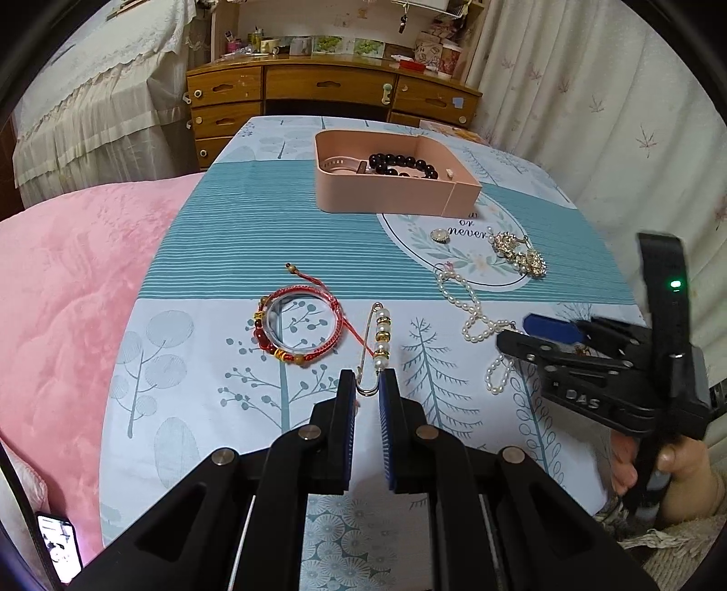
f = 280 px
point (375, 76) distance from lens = 76.6 cm
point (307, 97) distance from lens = 83.2 cm
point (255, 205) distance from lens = 26.8 cm
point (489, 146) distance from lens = 80.6 cm
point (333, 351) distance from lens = 19.1 cm
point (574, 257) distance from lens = 31.5 cm
